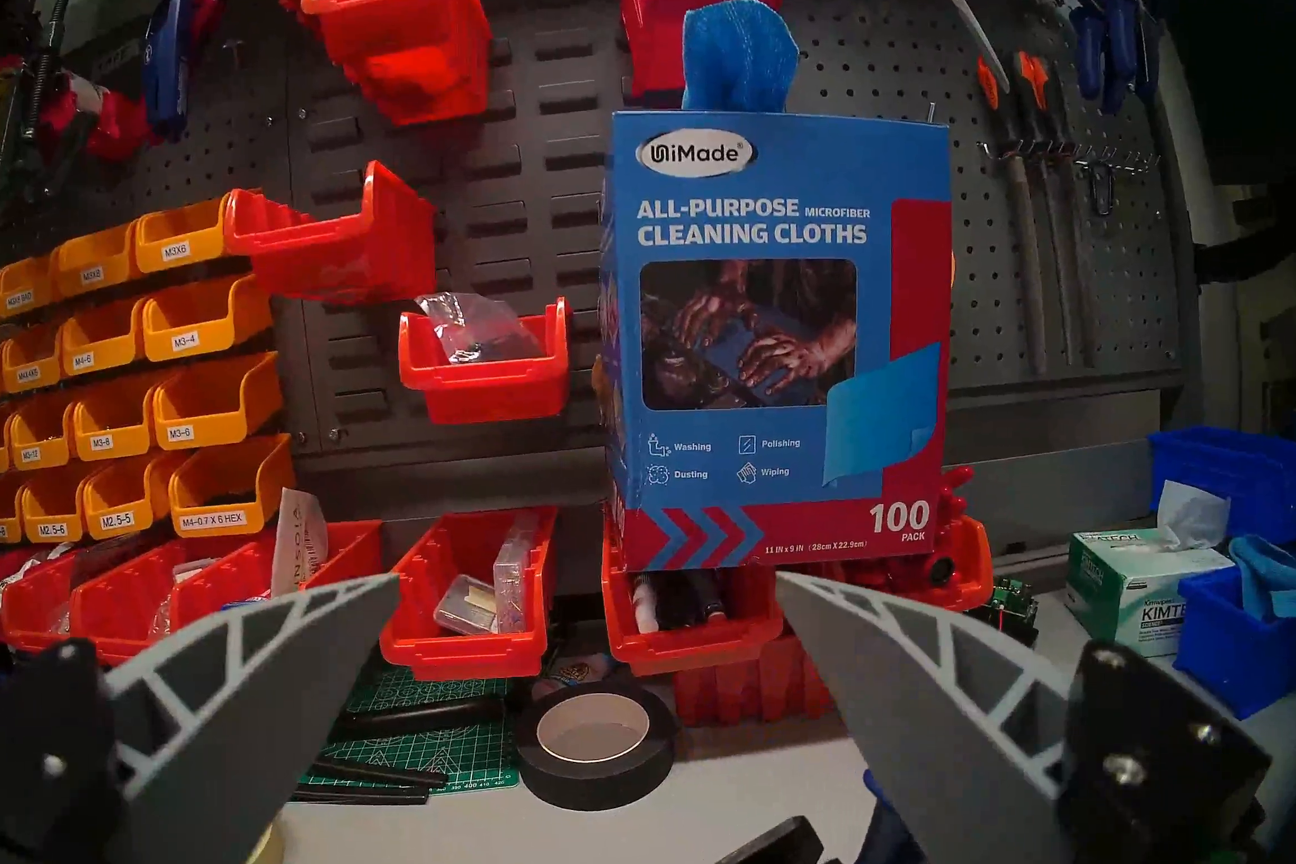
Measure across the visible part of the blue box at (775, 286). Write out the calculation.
Actual size: about 23.3 cm
Edge pixels: (767, 564), (781, 114)
Size in the image = sqrt((781 - 767)^2 + (564 - 114)^2) = 450 px
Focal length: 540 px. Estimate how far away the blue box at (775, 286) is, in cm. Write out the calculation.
Distance = focal length * actual size / size in the image = 540 * 23.3 / 450 = 28.0 cm
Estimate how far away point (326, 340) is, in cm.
48.9
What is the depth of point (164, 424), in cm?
42.1
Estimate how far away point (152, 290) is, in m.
0.45
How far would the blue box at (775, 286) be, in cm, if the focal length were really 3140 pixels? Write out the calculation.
Distance = focal length * actual size / size in the image = 3140 * 23.3 / 450 = 162.6 cm
